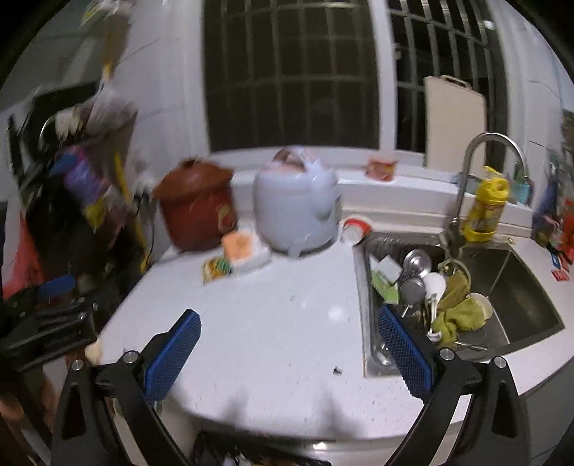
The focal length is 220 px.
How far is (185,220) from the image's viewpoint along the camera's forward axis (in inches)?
19.38

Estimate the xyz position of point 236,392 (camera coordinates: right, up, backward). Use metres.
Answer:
(-0.072, -0.200, -0.254)

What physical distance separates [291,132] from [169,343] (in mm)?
897

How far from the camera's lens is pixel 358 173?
0.658 meters

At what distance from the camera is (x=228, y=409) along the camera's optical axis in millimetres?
230

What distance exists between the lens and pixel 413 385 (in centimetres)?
6.6

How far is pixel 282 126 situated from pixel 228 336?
79.7cm

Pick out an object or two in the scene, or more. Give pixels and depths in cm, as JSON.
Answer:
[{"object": "wrapper", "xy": [215, 269], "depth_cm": 46.9}]

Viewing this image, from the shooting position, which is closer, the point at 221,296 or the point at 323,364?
the point at 323,364

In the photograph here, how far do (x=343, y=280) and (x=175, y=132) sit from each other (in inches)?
28.07

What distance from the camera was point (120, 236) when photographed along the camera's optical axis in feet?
2.498

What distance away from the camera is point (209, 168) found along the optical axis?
1.660 ft

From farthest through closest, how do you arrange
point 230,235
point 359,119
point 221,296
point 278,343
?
1. point 359,119
2. point 230,235
3. point 221,296
4. point 278,343

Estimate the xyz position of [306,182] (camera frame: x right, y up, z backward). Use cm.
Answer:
(3.5, 12.9, -41.8)

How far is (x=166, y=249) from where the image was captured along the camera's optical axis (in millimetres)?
852

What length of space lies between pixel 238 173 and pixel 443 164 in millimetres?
751

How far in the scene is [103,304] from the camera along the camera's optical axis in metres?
0.610

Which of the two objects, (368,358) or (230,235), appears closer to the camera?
(368,358)
